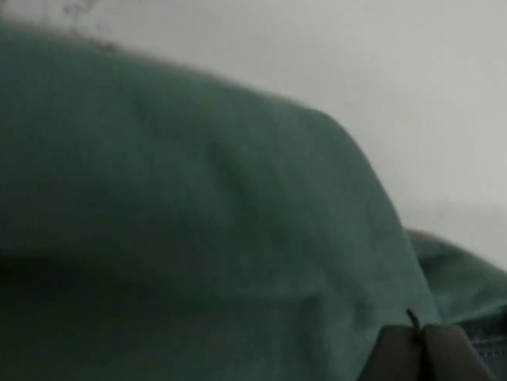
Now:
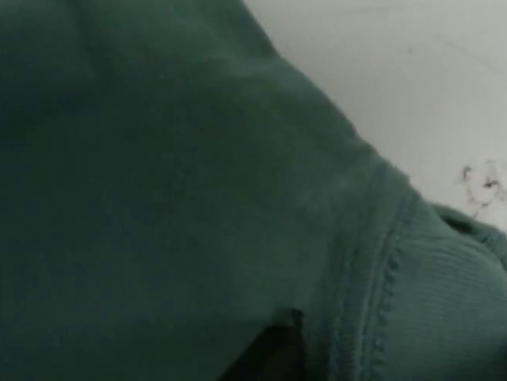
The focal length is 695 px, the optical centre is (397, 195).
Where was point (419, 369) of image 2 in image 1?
out of view
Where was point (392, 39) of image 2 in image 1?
out of view
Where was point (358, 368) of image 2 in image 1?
out of view
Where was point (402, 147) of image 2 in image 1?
out of view
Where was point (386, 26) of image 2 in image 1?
out of view
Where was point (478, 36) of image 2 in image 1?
out of view
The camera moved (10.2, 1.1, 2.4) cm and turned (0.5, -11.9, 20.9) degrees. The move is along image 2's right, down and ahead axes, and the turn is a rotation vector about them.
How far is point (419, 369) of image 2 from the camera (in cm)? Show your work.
Match in image 1: out of view, so can't triangulate
Depth by eye ≈ 11.4 cm
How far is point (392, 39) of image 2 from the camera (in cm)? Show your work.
Match in image 1: out of view, so can't triangulate
Depth by eye ≈ 13.3 cm
